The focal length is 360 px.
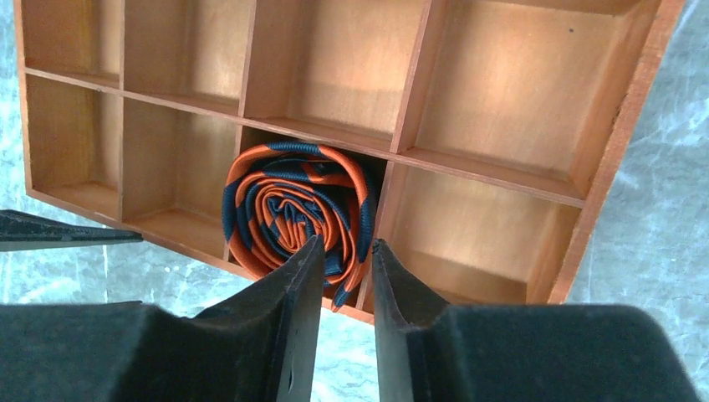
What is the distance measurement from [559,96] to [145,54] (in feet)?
0.78

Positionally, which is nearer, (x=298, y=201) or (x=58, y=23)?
(x=298, y=201)

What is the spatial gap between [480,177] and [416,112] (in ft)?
0.16

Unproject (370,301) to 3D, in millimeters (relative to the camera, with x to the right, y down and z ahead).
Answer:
(5, 54, 191)

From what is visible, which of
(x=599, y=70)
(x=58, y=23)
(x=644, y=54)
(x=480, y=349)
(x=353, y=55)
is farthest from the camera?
(x=58, y=23)

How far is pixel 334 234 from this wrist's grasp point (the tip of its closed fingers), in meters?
0.04

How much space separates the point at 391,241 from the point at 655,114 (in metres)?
0.15

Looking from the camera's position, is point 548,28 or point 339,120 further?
point 339,120

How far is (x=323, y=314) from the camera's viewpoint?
0.843 feet

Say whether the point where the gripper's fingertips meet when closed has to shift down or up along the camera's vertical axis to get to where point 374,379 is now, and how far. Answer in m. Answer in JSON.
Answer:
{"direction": "down", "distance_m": 0.109}

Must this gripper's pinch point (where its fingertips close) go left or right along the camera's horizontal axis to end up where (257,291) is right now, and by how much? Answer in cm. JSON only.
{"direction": "left", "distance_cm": 2.0}

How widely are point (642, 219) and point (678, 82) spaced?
6.7 centimetres

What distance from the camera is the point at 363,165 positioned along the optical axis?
190 mm

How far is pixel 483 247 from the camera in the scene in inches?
8.21

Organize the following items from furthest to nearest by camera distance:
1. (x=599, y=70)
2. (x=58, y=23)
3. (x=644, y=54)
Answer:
(x=58, y=23) > (x=599, y=70) > (x=644, y=54)

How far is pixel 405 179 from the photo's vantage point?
8.39 inches

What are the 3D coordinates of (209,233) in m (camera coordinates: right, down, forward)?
(-0.102, 0.023, 0.243)

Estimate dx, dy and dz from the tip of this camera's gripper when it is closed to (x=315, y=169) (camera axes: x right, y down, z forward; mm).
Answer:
(-16, -33, 25)

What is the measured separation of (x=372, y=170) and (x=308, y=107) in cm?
6.6

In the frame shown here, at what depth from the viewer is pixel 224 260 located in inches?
8.36

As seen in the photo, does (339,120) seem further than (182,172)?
No

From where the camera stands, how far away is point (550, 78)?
18.1cm

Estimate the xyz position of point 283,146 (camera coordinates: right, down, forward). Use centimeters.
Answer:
(-3.7, -2.5, 17.4)

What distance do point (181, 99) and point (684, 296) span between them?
30.2 cm

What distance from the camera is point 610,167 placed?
14.2cm

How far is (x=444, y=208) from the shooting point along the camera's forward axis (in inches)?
8.33

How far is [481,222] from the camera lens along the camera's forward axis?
20.6cm
